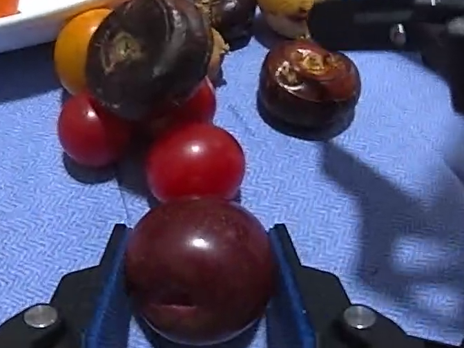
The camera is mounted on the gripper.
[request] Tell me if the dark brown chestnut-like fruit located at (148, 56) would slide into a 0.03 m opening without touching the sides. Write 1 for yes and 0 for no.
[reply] 0
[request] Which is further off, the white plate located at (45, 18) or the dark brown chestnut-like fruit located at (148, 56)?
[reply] The white plate
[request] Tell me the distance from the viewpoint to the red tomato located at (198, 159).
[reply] 12.8 cm
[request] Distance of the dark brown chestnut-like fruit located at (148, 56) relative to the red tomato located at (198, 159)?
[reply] 3.4 cm
